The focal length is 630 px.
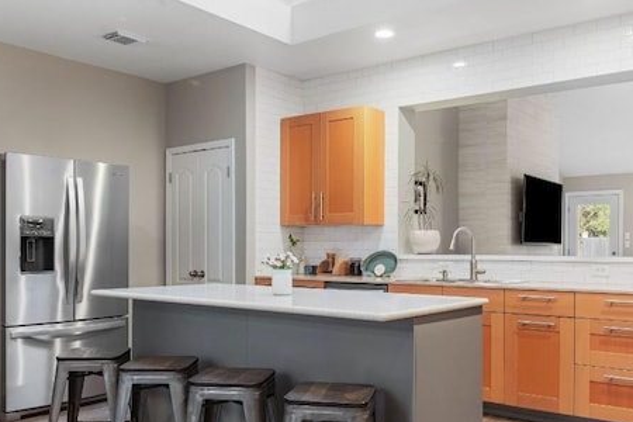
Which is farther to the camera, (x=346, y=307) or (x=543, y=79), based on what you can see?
(x=543, y=79)

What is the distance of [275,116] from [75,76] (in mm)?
1682

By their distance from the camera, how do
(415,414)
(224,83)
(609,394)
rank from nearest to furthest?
(415,414) < (609,394) < (224,83)

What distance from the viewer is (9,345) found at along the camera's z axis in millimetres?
4199

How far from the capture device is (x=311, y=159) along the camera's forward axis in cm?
549

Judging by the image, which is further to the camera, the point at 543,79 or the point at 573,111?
the point at 573,111

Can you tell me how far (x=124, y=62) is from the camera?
5454 mm

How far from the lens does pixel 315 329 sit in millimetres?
2787

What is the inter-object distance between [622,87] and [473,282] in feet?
16.2

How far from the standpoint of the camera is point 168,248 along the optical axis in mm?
5980

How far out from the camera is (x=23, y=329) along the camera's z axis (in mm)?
4272

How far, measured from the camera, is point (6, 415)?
4.14 meters

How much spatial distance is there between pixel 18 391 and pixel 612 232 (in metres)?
8.91

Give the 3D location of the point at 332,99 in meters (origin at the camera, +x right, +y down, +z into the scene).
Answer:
(0.15, -0.99, 5.69)

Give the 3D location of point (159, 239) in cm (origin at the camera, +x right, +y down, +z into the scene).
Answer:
(-146, 27, 599)

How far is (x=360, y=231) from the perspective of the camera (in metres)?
5.48

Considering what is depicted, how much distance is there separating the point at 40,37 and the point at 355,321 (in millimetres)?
3564

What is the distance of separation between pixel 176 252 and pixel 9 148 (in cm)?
164

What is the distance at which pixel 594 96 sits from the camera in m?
8.29

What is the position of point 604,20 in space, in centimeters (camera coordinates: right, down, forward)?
(190, -126, 419)

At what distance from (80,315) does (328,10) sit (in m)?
2.81

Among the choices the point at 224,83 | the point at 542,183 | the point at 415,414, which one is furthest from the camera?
the point at 542,183

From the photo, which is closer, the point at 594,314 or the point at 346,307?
the point at 346,307
